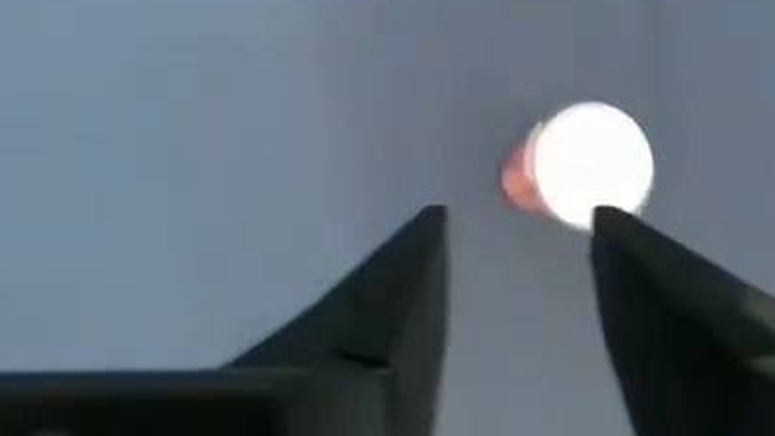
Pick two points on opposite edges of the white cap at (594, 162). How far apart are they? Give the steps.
Actual span ≈ 2.5 cm
Endpoints: (536, 183), (648, 143)
Span in pixels = √((648 − 536)² + (183 − 143)²) = 119 px
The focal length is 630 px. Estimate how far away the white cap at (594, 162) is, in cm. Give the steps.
Distance = focal length × actual span / span in pixels = 630 × 2.5 / 119 = 13.2 cm
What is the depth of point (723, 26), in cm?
20.9
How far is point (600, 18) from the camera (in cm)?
20.4
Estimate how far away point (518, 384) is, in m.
0.187
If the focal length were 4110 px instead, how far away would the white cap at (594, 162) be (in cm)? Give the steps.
Distance = focal length × actual span / span in pixels = 4110 × 2.5 / 119 = 86.3 cm
